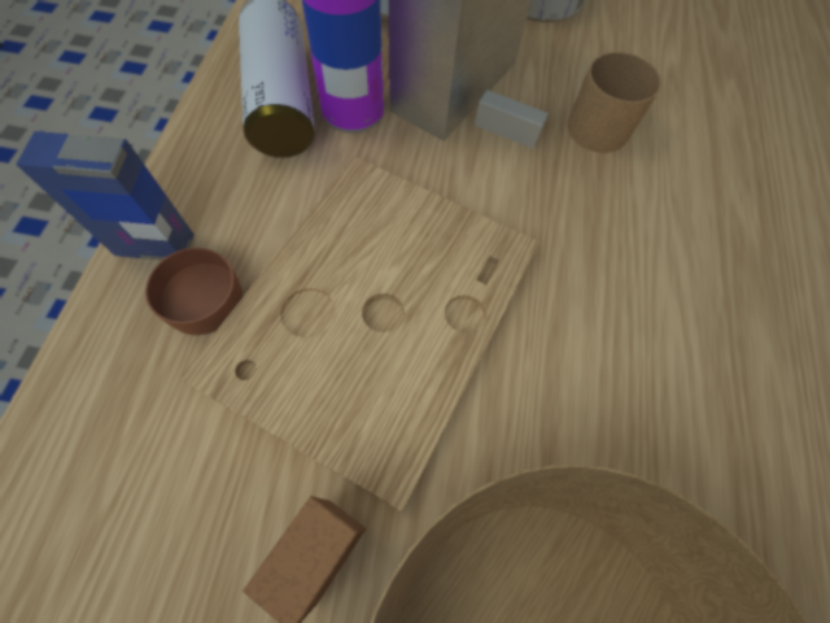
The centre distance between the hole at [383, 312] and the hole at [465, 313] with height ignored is 5.6 centimeters.
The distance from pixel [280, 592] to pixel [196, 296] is 20.2 centimeters.
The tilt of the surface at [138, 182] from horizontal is 90°.
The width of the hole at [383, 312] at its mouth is 2.9 centimeters.
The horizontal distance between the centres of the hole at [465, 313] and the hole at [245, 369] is 14.8 centimeters.
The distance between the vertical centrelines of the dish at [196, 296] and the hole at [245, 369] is 6.8 centimeters.
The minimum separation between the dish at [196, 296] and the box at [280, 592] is 13.6 centimeters.
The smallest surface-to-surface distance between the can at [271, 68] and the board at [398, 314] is 3.4 centimeters.
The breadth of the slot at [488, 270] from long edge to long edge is 0.8 centimeters.
